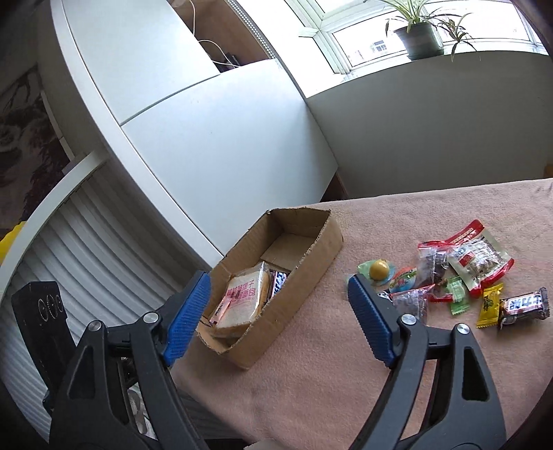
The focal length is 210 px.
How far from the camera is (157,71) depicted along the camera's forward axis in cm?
33.6

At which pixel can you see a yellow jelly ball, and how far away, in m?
(379, 269), 0.246 m

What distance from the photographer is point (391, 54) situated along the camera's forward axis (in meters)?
0.914

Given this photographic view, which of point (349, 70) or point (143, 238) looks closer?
point (143, 238)

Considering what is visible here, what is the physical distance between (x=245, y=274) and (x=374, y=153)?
2.227 ft

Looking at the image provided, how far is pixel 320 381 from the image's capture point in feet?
0.592

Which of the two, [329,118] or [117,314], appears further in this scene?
[329,118]

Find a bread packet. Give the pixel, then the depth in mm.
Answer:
(245, 298), 284 mm

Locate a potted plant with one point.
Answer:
[420,38]

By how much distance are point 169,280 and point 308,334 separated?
389 mm

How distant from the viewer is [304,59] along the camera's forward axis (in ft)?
2.476

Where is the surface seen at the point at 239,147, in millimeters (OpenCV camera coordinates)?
(-94, -176, 503)

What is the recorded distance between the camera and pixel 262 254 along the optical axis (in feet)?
1.403

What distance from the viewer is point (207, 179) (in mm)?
433

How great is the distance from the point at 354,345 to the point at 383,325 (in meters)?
0.168

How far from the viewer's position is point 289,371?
0.208 m

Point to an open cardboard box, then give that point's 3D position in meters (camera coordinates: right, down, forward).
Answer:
(304, 287), at (0.037, 0.095, 0.280)

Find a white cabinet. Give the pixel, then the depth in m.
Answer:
[207,138], 0.438 m

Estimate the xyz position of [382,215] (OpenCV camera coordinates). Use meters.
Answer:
(0.178, -0.005, 0.332)

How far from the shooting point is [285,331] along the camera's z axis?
0.263 metres

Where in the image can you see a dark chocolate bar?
(278, 280)

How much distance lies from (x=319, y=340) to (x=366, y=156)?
28.69 inches

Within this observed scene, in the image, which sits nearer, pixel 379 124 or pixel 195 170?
pixel 195 170
